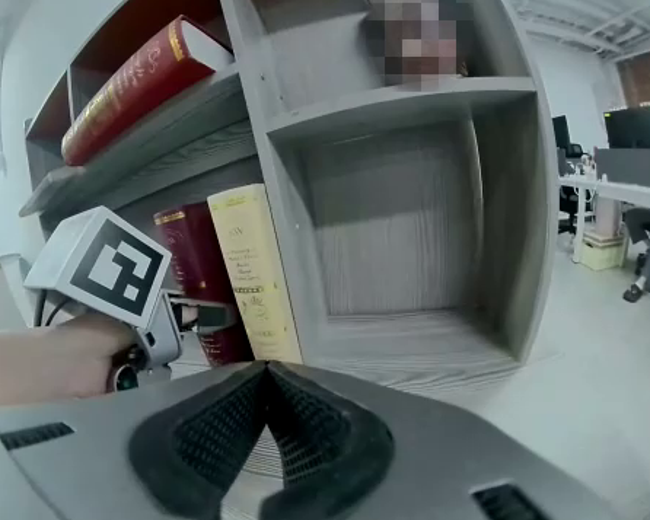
### The large red book at (137, 80) vs the point at (77, 268): is the first one farther from the camera? Answer yes or no.
Yes

### The point at (343, 121) vs the point at (333, 377): is the first one farther from the camera? Answer yes or no.
Yes

### The point at (392, 395) vs the point at (216, 190): is the first one farther from the camera? Answer yes or no.
No

### What is the distance between the camera and the point at (105, 233)?
Around 9.1 centimeters

### Given 4 centimeters, is the point at (91, 382) nearer the camera than that? Answer yes or no.
No

### How far does the large red book at (137, 80) sit from the point at (343, 121)?
Around 19.7 centimeters

### Give the 3D distance separating the point at (216, 190) and the point at (91, 382).
Around 31.3 centimeters

### Estimate the true distance between the point at (77, 268) and the point at (333, 377).
Around 14.5 centimeters

